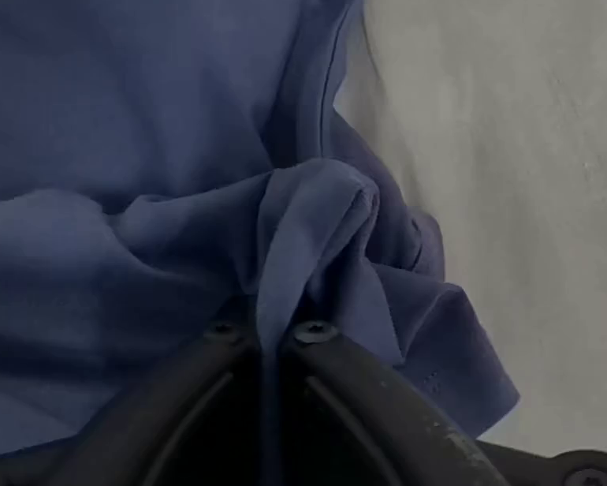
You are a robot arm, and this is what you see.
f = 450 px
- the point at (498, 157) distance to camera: 13.7 cm
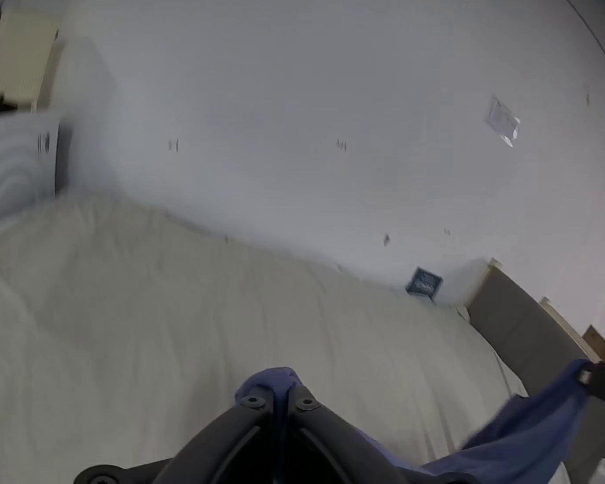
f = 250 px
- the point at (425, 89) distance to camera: 84.8 cm
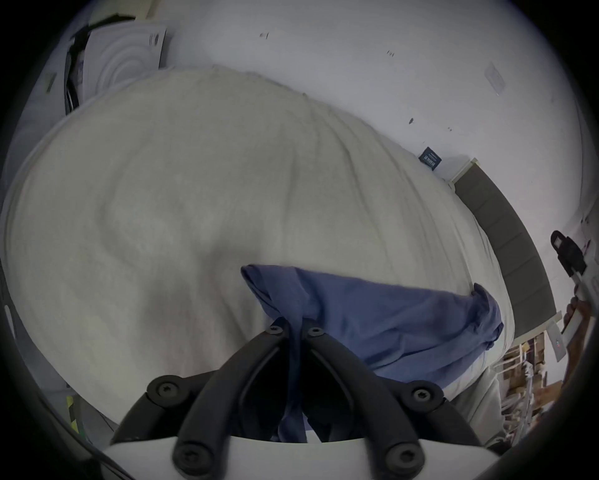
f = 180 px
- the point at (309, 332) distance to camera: 8.6 cm
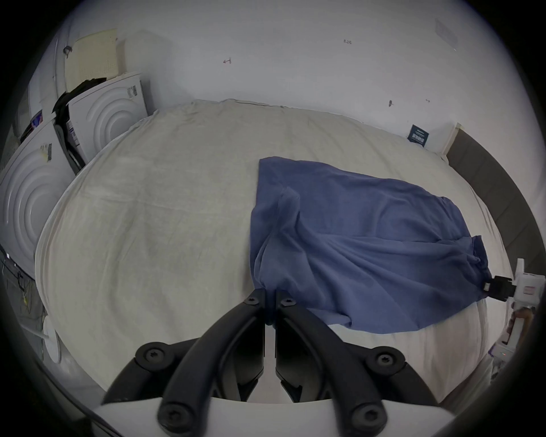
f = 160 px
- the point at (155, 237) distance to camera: 19.9 cm
